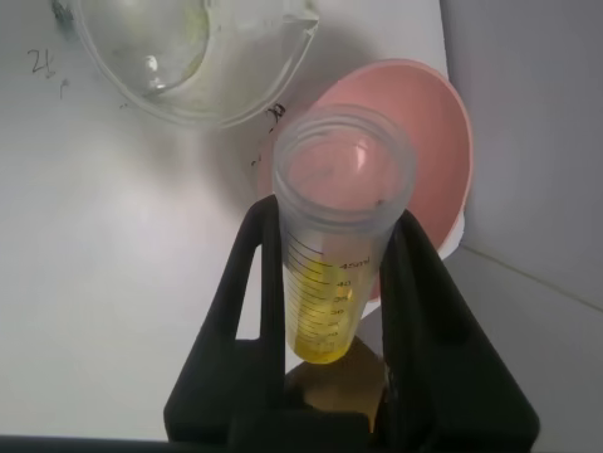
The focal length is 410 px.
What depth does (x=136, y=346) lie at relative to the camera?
27.8 cm

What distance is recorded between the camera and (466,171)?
0.911 ft

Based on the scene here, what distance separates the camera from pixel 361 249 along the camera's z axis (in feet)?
0.356

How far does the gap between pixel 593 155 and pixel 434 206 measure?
0.354ft

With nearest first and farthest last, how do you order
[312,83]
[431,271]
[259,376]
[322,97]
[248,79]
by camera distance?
1. [259,376]
2. [431,271]
3. [322,97]
4. [248,79]
5. [312,83]

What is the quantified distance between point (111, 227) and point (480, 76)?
0.286 m

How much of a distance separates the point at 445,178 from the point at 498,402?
23.9 cm

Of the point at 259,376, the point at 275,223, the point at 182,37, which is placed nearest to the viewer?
the point at 259,376

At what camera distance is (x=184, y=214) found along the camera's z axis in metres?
0.264

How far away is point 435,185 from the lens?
0.966 ft

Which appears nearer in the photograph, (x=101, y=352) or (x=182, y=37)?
(x=182, y=37)

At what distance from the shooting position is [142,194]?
24.6 centimetres

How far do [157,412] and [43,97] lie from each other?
0.755 feet

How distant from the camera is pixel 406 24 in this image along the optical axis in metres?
0.300

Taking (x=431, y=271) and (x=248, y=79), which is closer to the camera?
(x=431, y=271)

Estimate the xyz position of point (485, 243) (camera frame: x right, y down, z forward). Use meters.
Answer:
(0.185, 0.017, 0.413)

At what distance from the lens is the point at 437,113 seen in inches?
10.46

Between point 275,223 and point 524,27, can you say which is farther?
point 524,27

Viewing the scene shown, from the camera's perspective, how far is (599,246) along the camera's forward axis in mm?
306

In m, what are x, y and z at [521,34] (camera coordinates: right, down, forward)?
(0.146, -0.127, 0.272)

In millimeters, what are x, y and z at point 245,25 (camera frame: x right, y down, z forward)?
(-33, -119, 243)

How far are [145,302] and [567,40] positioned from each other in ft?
1.031

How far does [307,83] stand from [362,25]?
0.057m
